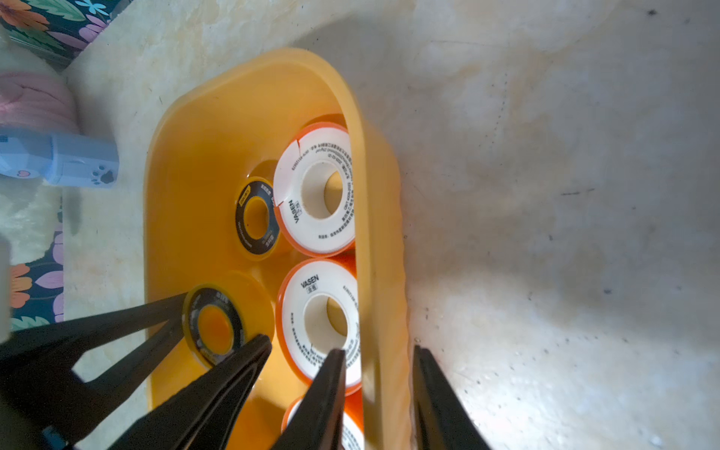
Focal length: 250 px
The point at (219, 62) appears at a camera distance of 234 mm.
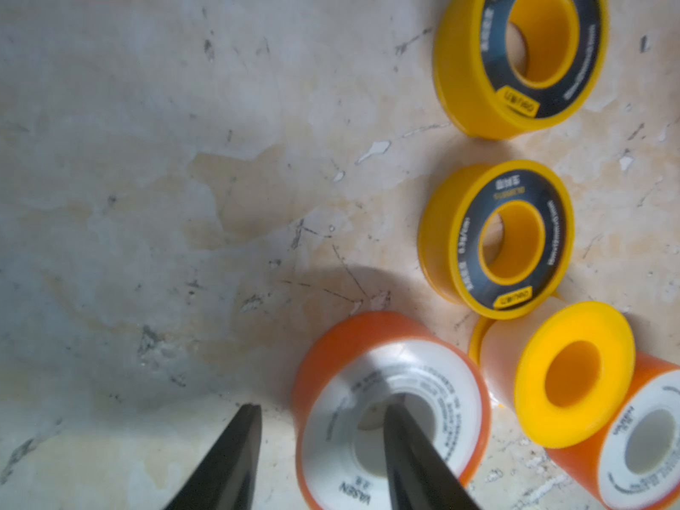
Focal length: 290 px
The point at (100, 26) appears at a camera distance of 80 mm.
